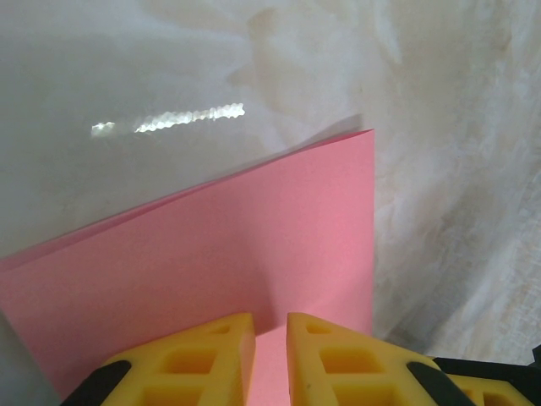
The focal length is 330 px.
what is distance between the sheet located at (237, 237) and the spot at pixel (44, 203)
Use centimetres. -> 4.1
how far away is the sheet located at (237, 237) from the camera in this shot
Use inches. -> 3.2
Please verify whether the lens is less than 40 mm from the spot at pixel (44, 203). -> No
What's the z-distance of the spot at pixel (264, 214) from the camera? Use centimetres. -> 8.5
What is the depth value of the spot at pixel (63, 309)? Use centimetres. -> 6.2
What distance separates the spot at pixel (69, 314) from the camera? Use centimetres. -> 6.3
